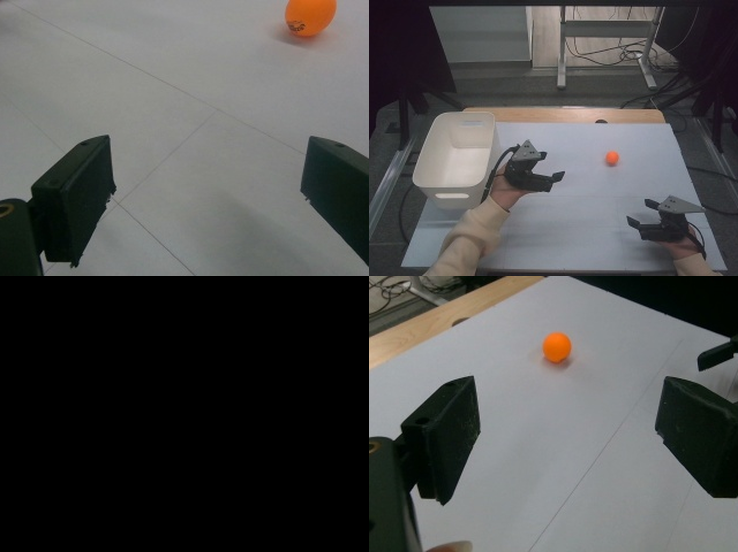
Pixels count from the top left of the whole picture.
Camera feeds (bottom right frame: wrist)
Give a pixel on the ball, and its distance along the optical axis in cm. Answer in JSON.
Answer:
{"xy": [556, 346], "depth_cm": 33.4}

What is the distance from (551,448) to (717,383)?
0.266 meters

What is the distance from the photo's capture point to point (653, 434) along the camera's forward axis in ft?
0.959

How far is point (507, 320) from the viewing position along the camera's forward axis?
0.421 m

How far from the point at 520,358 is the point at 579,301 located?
0.204 meters

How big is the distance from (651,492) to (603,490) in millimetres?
48

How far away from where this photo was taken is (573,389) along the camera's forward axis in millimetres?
328

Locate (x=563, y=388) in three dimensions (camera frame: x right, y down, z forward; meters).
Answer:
(0.013, -0.034, 0.327)

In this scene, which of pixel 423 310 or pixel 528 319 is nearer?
pixel 528 319

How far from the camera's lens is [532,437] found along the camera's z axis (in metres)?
0.276

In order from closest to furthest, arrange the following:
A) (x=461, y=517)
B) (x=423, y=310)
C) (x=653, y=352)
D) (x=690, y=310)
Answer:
(x=461, y=517) → (x=653, y=352) → (x=690, y=310) → (x=423, y=310)

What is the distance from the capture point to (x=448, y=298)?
70.26 inches

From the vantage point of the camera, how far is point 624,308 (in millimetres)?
475

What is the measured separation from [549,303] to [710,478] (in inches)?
17.82

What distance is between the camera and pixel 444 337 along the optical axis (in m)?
0.381

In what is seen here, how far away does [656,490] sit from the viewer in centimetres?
24.8

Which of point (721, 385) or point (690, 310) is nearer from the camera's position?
point (721, 385)

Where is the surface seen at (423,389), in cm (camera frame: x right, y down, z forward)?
(-16.2, -3.1, 30.9)
